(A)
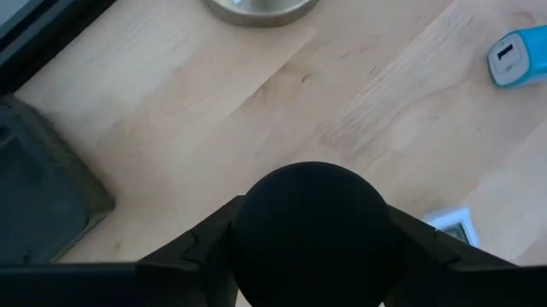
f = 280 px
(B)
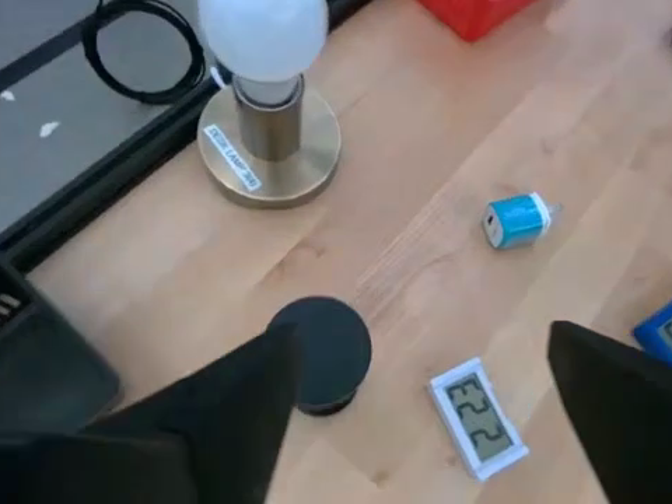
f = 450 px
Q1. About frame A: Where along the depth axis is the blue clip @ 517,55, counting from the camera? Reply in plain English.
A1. Seen from the camera, the blue clip @ 517,55 lies at a depth of 154 mm.

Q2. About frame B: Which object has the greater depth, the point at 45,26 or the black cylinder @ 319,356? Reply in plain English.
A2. Between the point at 45,26 and the black cylinder @ 319,356, the more distant from the lens is the point at 45,26.

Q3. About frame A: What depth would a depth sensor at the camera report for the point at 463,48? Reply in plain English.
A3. From the look of it, the point at 463,48 is 177 mm from the camera.

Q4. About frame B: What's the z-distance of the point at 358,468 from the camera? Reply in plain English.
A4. The camera sees the point at 358,468 at a depth of 259 mm.

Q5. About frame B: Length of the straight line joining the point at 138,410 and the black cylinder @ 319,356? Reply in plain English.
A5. The straight-line distance between the point at 138,410 and the black cylinder @ 319,356 is 125 mm.

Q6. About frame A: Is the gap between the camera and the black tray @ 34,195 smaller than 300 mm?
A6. Yes.

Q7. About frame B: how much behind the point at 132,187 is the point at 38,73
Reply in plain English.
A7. The range offset of the point at 38,73 beyond the point at 132,187 is 1078 mm.

